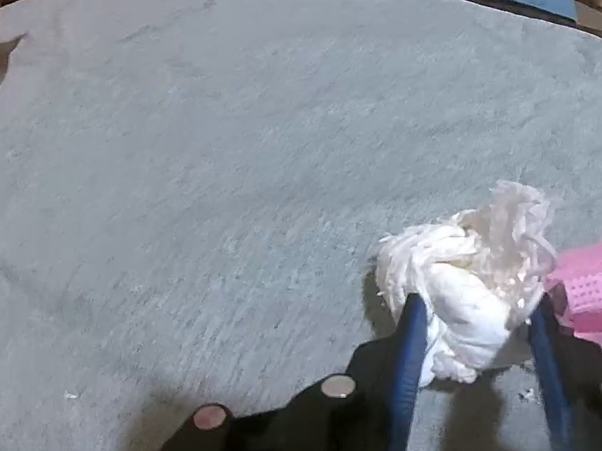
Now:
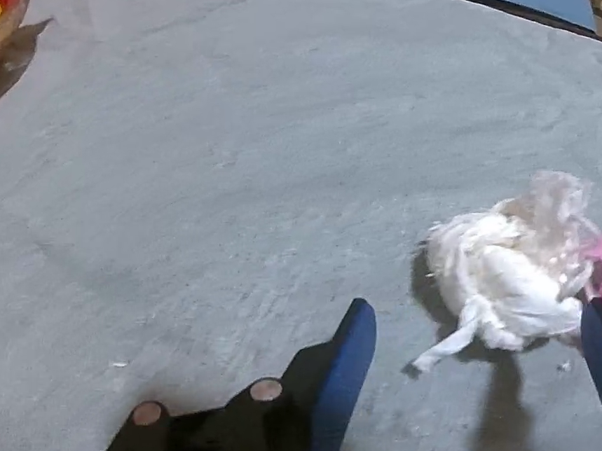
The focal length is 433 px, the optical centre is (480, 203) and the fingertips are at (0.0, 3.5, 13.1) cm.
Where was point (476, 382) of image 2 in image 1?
[430, 416]
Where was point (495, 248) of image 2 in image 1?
[443, 268]
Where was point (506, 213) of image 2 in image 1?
[464, 226]
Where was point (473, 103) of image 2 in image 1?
[438, 102]
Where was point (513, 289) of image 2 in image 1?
[459, 315]
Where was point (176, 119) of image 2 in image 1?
[137, 134]
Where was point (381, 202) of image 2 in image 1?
[330, 216]
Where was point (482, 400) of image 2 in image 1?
[436, 435]
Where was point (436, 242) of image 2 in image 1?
[386, 257]
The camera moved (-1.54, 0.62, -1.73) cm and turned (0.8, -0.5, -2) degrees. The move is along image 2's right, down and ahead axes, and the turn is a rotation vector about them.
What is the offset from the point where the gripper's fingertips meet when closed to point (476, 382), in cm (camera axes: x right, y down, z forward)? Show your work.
Same point in image 1: (430, 416)
Lens distortion: too large to triangulate
Depth by eye: about 14.3 cm
Right of the camera: about -0.1 cm
Down from the camera: about 6.3 cm
From the fingertips = (right, down, depth) - fingertips = (-0.1, 6.3, 14.3) - (0.0, 3.5, 13.1) = (-0.1, 2.8, 1.2) cm
Between the fingers? no
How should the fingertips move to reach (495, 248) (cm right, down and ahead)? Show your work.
Same point in image 1: (443, 268)
Lens distortion: small
Without the rotation = (443, 268) rotated by (-0.8, 0.5, 2) degrees = (444, 273)
Parallax in x = 444 - 495 = -51 px
Pixels from centre = 444 - 480 = -36 px
Depth = (focal length * move right - pixels from centre * move ahead) / parallax = (433 * (-1.54) - (-36) * (-1.73)) / (-51) = (-666.82 - 62.28) / (-51) = -729.1 / (-51) = 14.3 cm
Right of the camera = (x - centre x) * depth / focal length = (495 - 480) * 14.3 / 433 = 0.5 cm
Down from the camera = (y - centre y) * depth / focal length = (248 - 203) * 14.3 / 433 = 1.5 cm
From the fingertips = (right, down, depth) - fingertips = (0.5, 1.5, 14.3) - (0.0, 3.5, 13.1) = (0.5, -2.0, 1.2) cm
Between the fingers? no
